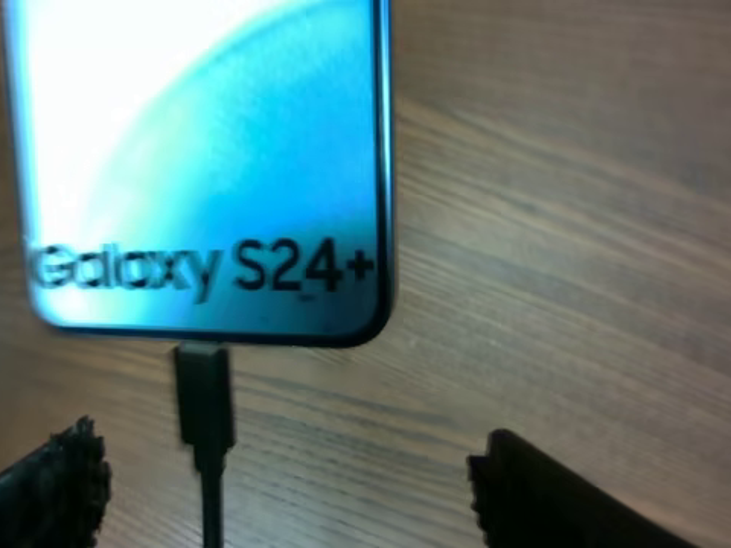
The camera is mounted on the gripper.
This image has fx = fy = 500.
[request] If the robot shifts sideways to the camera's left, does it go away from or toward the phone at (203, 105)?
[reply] toward
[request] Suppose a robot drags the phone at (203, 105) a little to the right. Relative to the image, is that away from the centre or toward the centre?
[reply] toward the centre
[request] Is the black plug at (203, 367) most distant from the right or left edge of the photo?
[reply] right
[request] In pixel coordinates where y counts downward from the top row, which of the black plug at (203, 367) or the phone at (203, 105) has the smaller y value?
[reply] the phone
